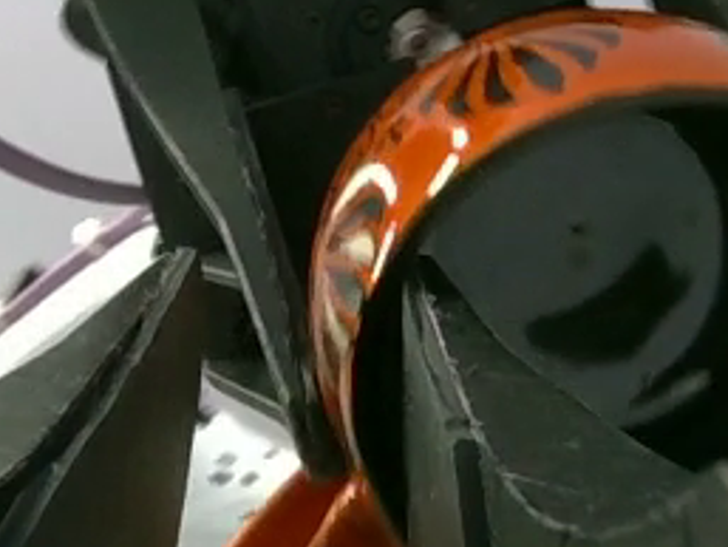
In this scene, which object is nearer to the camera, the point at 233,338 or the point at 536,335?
the point at 536,335

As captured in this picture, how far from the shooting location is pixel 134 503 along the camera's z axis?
111 mm

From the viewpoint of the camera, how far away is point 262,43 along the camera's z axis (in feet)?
0.76

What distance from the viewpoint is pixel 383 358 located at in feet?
0.45

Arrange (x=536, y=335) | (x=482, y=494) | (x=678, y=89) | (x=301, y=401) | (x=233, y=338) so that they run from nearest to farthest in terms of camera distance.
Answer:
1. (x=482, y=494)
2. (x=678, y=89)
3. (x=301, y=401)
4. (x=536, y=335)
5. (x=233, y=338)

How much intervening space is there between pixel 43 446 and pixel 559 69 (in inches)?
3.12

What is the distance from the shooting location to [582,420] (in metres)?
0.09

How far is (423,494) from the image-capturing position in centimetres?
11.5

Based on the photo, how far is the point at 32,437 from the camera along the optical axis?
85 millimetres

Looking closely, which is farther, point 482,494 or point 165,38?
point 165,38

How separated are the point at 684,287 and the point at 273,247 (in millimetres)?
66

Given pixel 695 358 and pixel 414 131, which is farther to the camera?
pixel 695 358

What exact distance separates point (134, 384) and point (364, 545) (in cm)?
5.5

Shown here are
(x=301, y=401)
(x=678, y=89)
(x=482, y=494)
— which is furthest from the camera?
(x=301, y=401)

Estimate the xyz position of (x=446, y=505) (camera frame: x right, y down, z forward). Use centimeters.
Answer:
(0.6, 1.8, 9.1)

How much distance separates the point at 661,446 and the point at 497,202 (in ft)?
0.15

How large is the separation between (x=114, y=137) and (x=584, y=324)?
0.64 meters

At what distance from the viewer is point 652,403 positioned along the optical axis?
0.18 metres

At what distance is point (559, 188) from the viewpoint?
0.17m

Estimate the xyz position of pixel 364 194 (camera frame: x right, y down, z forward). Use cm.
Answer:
(0.0, -1.0, 14.3)

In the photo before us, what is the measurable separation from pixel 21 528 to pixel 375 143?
8.5 centimetres

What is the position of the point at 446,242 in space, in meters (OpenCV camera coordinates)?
(0.013, -0.005, 0.173)

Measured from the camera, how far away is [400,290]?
0.441 ft
